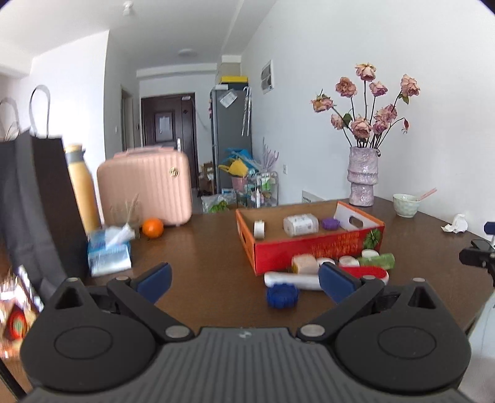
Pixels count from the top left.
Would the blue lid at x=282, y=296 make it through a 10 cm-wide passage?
Yes
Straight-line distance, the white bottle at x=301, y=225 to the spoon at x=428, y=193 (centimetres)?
Best guess: 51.3 cm.
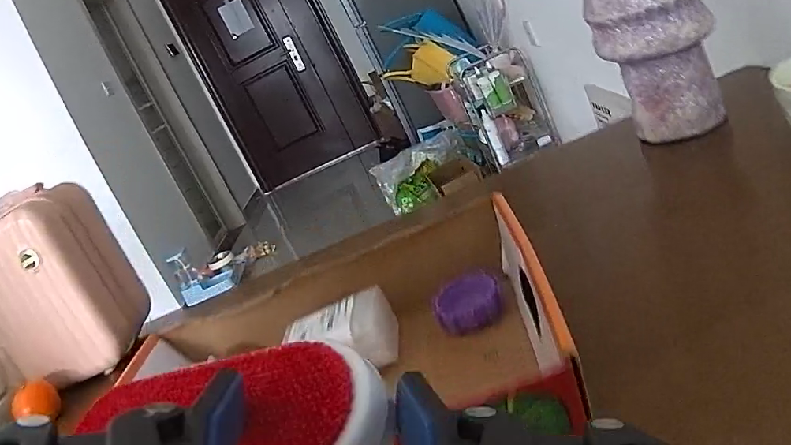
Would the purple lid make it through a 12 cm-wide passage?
Yes
